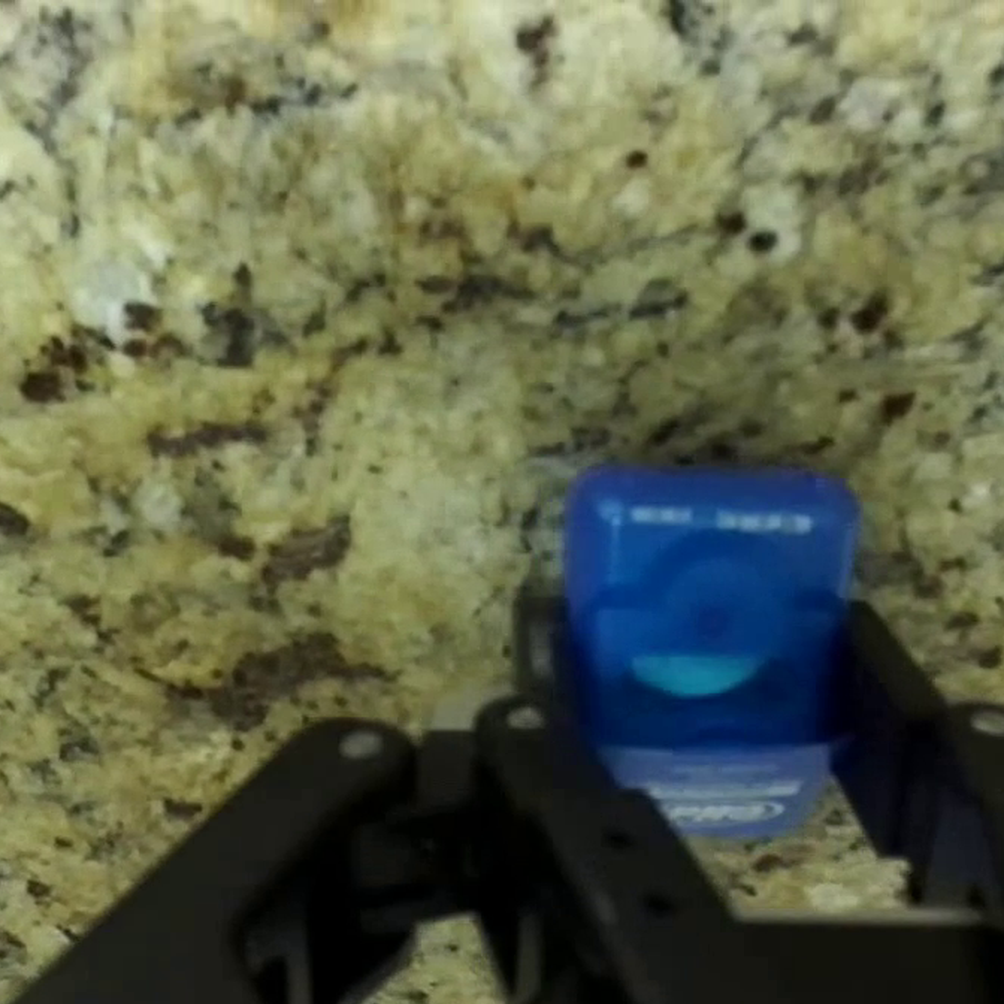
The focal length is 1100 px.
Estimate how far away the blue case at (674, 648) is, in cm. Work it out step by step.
Actual size ≈ 3.8 cm
Edges: (564, 642), (836, 658)
Size in pixels = √((836 - 564)² + (658 - 642)²) = 272 px
Depth = focal length · actual size / size in pixels = 1100 · 3.8 / 272 = 15.4 cm
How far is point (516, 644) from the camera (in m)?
0.16
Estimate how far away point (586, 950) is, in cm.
8.8
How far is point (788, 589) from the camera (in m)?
0.15
